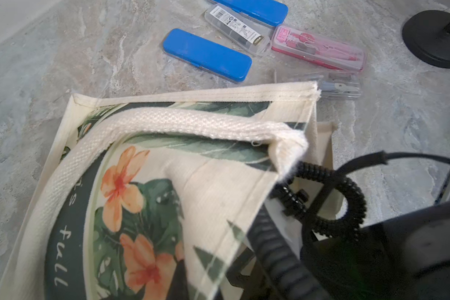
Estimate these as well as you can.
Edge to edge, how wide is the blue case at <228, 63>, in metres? 0.053 metres
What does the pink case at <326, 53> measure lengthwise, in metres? 0.157 metres
